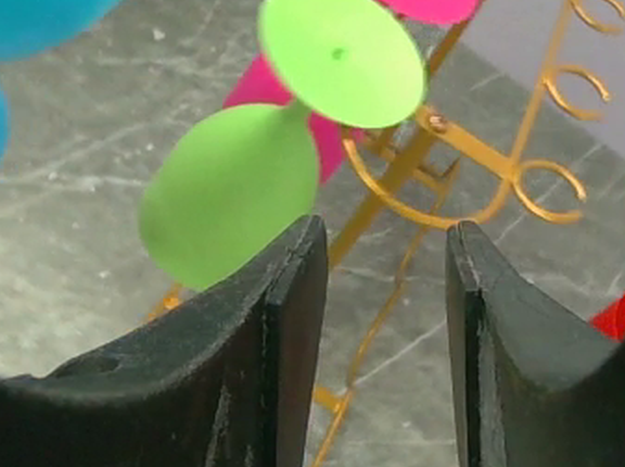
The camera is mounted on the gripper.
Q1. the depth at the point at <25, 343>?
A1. about 54.4 cm

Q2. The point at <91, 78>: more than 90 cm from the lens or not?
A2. no

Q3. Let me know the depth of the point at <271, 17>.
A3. about 28.1 cm

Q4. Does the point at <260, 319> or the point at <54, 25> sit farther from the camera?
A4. the point at <54, 25>

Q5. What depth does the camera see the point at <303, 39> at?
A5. about 28.5 cm

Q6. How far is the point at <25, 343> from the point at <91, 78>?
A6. about 24.6 cm

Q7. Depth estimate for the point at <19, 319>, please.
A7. about 55.1 cm

